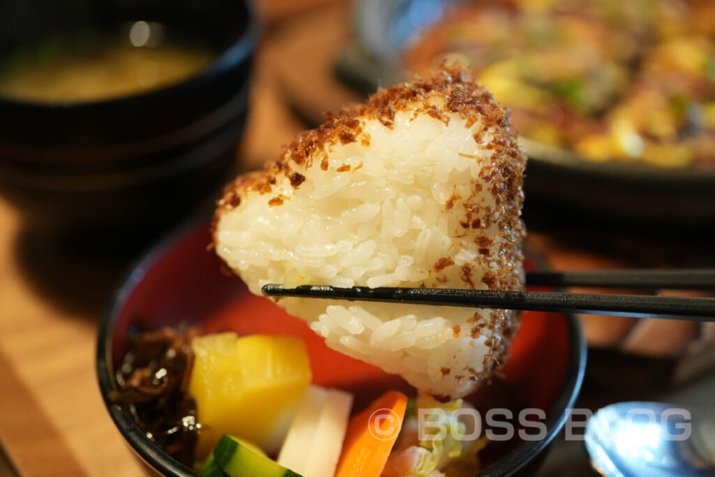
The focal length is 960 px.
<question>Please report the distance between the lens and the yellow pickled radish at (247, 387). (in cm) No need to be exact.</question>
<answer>22 centimetres</answer>
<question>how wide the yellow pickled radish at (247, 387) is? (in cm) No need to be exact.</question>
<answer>3 centimetres</answer>
